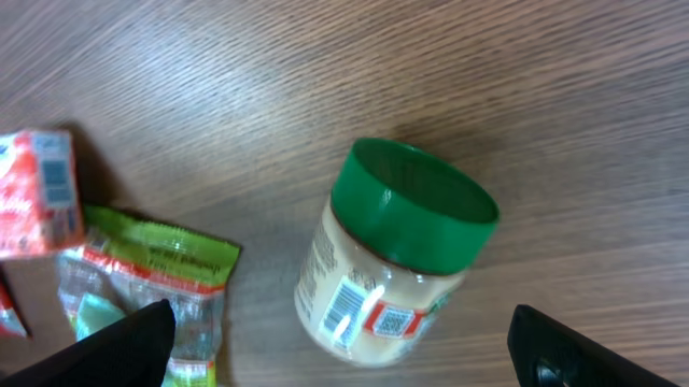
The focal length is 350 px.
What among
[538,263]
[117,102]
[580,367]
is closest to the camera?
[580,367]

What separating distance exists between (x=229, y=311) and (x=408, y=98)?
0.192 meters

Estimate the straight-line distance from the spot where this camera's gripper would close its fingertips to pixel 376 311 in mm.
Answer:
42

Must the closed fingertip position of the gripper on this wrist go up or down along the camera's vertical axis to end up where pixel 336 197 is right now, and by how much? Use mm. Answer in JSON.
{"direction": "up", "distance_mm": 33}

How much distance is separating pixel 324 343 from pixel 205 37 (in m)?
0.159

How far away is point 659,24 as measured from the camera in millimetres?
133

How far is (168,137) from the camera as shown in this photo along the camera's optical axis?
20.5 cm

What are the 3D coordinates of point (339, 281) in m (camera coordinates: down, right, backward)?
(0.035, -0.001, -0.136)

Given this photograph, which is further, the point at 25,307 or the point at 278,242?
the point at 25,307

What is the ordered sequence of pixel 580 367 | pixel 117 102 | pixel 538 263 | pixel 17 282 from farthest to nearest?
pixel 17 282, pixel 117 102, pixel 538 263, pixel 580 367

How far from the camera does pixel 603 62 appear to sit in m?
0.142

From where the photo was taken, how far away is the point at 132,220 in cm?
23.1

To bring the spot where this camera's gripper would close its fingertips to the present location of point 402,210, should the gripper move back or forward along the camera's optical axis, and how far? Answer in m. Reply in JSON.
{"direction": "forward", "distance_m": 0.022}

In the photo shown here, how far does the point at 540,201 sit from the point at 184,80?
0.195 meters

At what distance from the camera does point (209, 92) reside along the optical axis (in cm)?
18.8

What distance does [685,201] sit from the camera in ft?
0.510

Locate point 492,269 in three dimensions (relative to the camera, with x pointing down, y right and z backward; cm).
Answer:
(4.2, 8.3, -19.0)

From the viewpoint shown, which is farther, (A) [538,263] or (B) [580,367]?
(A) [538,263]

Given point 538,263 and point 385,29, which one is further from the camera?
point 538,263

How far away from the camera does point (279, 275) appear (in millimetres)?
227

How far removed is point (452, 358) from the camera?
0.221m

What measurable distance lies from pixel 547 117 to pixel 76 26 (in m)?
0.248

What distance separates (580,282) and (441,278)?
10.5 cm

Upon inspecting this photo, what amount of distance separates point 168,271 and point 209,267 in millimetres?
26

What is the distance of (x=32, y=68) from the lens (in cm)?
20.8

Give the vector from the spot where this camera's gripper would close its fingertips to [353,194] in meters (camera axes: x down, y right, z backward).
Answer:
(-0.034, 0.005, -0.035)

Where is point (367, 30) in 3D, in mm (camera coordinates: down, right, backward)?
(-74, 12, -158)
